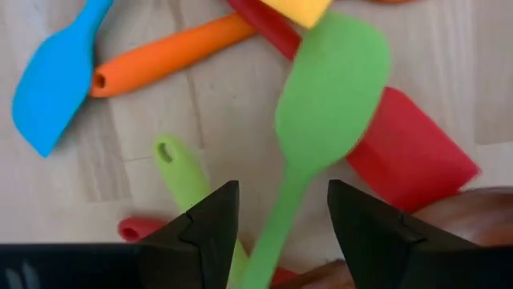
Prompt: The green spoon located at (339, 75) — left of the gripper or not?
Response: No

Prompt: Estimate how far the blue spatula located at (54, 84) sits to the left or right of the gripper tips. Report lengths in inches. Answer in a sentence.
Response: The lateral shift required before the jaws line up with the blue spatula located at (54, 84) is 5 in left.

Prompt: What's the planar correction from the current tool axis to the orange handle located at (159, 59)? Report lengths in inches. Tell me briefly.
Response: Move 2 in left and 2 in up.

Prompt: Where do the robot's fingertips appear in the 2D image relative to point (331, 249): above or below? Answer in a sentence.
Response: In the 2D image, the robot's fingertips are above point (331, 249).

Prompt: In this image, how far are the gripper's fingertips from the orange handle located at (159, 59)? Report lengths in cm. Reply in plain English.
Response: Straight-line range from the fingertips to the orange handle located at (159, 59): 9 cm.

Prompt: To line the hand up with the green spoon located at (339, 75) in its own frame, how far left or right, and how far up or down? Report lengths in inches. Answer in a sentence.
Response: It's 1 in right and 2 in up in the gripper's frame.

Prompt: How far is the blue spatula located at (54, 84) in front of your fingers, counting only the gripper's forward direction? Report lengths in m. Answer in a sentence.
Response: The gripper's remaining advance to be level with the blue spatula located at (54, 84) is 0.05 m.

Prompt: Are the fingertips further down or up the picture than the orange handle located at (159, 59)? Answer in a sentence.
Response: In the picture, the fingertips appear further down.

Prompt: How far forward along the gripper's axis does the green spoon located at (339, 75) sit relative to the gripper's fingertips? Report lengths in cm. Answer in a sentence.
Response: The axial distance from the jaws to the green spoon located at (339, 75) is 2 cm.

